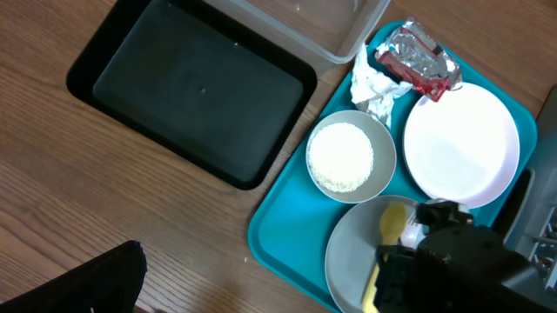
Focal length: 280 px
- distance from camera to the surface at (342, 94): 41 centimetres
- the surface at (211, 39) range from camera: 40 centimetres
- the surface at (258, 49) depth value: 40 centimetres
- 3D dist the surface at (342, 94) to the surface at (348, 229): 19 centimetres
